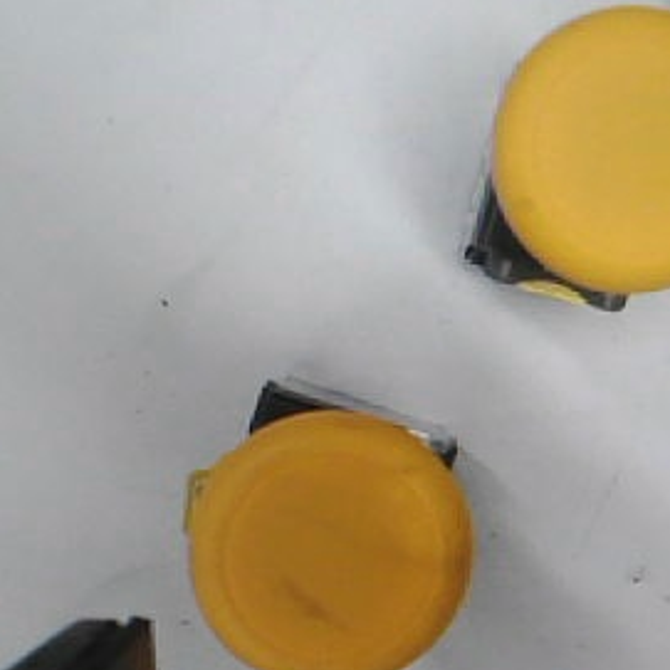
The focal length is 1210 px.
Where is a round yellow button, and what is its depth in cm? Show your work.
Pixel: (332, 530)
Endpoints: (191, 548), (470, 548)
Apparent size = 470 − 191 = 279 px
Physical size ≈ 3.7 cm
Distance from the camera = focal length × physical size / apparent size = 1210 × 3.7 / 279 = 16.0 cm
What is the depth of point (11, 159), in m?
0.223
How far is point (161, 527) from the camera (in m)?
0.233
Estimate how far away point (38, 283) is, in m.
0.225
